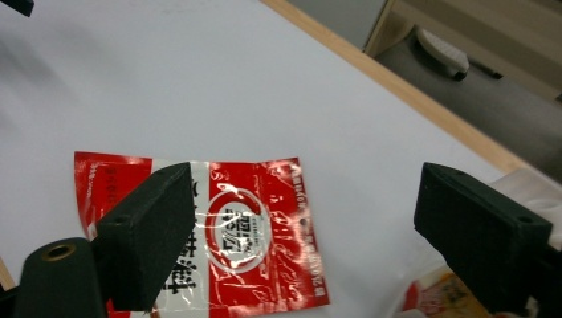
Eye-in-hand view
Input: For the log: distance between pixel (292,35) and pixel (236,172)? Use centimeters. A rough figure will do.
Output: approximately 31 centimeters
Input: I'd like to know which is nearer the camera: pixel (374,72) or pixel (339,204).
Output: pixel (339,204)
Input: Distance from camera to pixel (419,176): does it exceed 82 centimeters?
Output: no
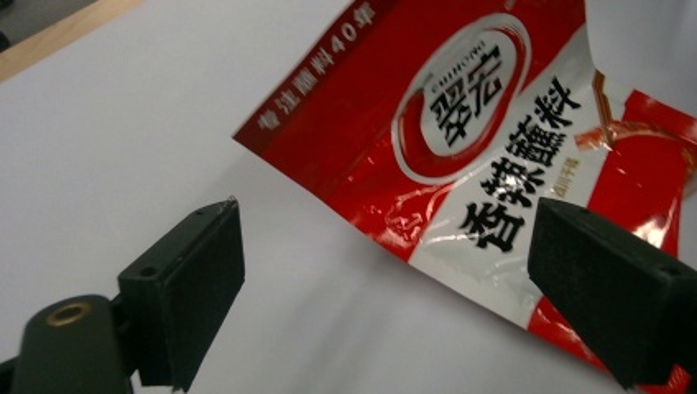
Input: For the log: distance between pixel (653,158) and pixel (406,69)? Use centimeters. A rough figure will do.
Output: approximately 14 centimeters
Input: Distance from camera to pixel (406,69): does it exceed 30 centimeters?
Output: no
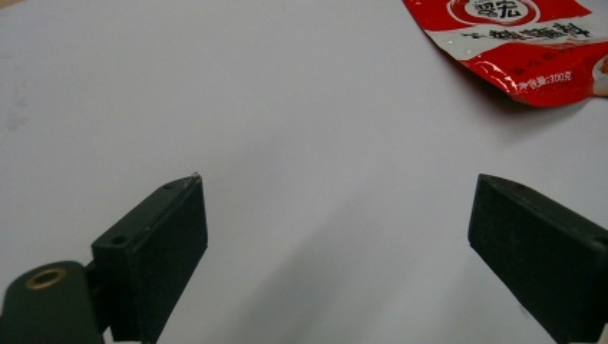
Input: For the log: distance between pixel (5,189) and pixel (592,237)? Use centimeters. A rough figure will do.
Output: approximately 26 centimeters
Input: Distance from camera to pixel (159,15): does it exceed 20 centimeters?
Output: yes
